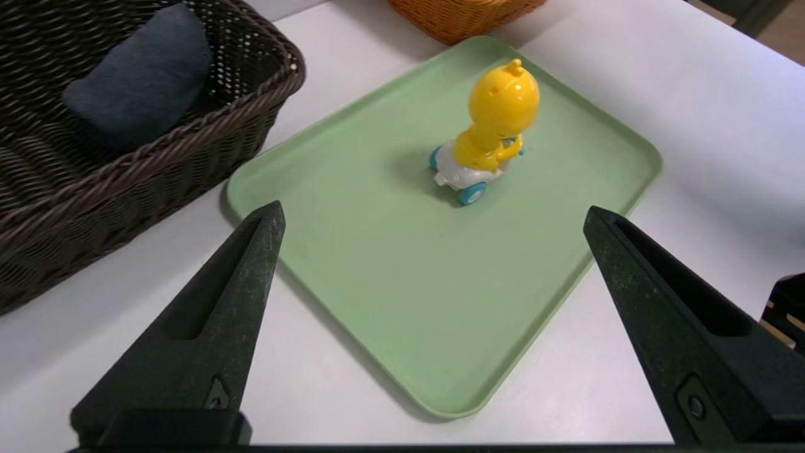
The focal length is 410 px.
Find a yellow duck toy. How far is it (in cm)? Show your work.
Position in the image: (470, 159)
Endpoints: (453, 189), (528, 72)
Size in the image = sqrt((528 - 453)^2 + (189 - 72)^2) = 139 px
Real size: about 10.9 cm
Distance = focal length * real size / size in the image = 410 * 10.9 / 139 = 32.2 cm
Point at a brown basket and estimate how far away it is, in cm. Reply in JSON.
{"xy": [85, 199], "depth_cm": 21.4}
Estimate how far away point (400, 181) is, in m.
0.38
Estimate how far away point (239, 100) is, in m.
0.27
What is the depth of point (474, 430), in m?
0.28
